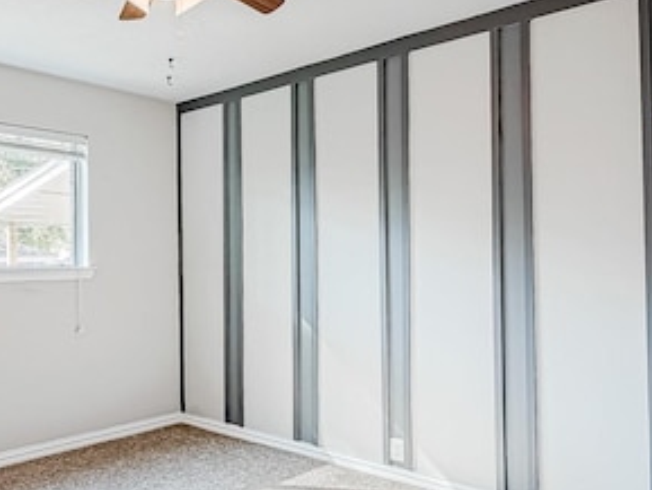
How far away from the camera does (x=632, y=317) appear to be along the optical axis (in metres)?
3.05

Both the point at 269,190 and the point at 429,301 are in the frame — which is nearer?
the point at 429,301

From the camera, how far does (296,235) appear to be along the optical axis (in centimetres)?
428

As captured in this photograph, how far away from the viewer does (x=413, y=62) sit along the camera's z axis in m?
3.74

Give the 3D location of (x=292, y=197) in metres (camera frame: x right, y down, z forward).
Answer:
(-0.23, -0.30, 4.30)

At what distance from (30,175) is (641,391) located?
3585 mm

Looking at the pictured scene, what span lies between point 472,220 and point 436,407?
1.02 metres

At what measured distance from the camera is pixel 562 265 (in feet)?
10.6

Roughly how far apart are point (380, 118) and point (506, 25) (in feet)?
2.70

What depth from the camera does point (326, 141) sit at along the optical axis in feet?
13.6

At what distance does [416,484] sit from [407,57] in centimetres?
233

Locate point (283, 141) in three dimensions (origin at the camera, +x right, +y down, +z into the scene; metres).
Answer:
(-0.30, -0.68, 4.35)

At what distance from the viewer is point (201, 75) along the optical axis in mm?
4314

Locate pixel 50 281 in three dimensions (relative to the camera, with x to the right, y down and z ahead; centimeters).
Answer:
(-180, 24, 414)

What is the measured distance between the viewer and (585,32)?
319 centimetres

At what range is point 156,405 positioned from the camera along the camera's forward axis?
15.7 ft

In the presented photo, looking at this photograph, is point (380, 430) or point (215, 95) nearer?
point (380, 430)

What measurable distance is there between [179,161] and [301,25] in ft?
6.02

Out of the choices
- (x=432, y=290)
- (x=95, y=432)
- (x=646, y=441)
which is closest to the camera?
(x=646, y=441)

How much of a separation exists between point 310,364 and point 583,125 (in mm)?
2075

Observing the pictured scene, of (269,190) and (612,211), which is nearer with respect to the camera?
(612,211)

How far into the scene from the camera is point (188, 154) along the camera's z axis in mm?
4927

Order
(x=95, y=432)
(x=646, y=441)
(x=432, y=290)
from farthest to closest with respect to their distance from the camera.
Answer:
(x=95, y=432), (x=432, y=290), (x=646, y=441)
